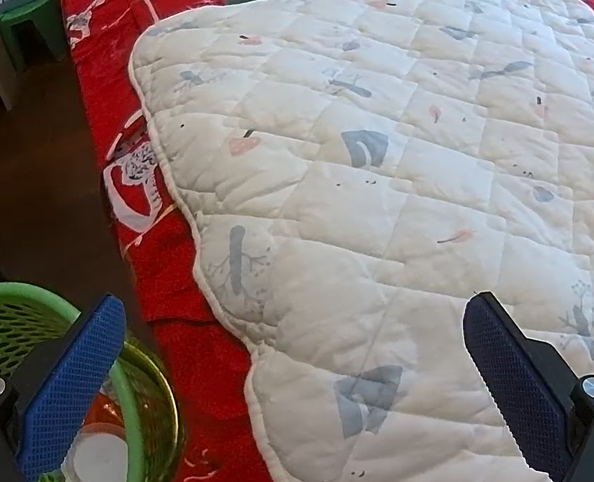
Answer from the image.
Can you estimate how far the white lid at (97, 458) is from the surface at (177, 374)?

Just about 20.1 cm.

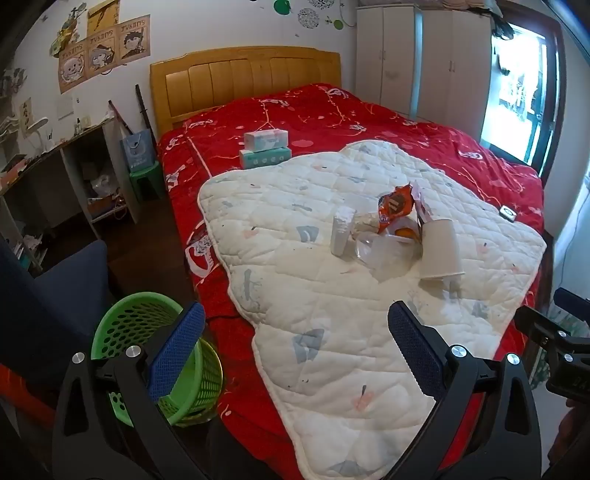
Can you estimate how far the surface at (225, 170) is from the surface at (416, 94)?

Just about 200.2 cm.

